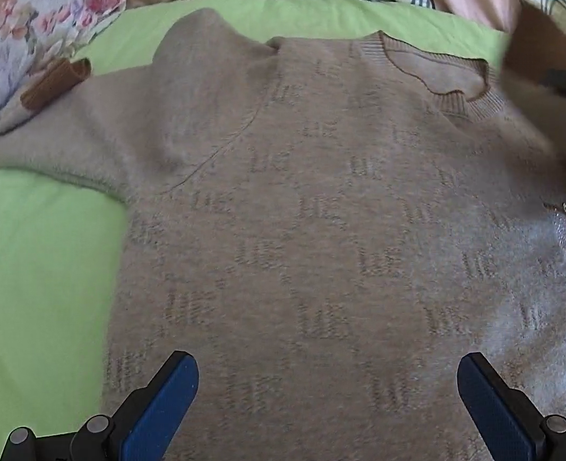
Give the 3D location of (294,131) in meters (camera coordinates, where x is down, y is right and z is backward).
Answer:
(-0.072, 0.007, -0.232)

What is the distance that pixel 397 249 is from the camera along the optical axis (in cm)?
18.0

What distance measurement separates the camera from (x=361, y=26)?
33.5 centimetres

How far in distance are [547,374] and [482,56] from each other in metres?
0.388

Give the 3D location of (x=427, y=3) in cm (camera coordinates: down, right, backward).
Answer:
(-33.1, 18.9, -35.4)

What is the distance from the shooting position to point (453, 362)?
0.459ft

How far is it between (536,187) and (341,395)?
0.239 metres

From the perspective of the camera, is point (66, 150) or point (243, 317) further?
point (66, 150)

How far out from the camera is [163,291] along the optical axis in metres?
0.161

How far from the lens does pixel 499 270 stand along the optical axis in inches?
6.79

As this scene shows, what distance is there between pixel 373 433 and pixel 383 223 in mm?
119

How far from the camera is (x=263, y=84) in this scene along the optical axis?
25.1cm

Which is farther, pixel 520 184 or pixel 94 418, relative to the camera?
pixel 520 184

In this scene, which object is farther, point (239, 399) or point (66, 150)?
point (66, 150)

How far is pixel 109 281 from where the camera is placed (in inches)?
6.62

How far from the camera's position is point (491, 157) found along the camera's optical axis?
9.02 inches

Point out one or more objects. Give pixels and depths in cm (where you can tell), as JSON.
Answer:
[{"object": "sweater", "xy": [334, 234], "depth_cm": 18.4}, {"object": "green sheet", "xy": [5, 308]}]

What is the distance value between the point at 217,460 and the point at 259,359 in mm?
52
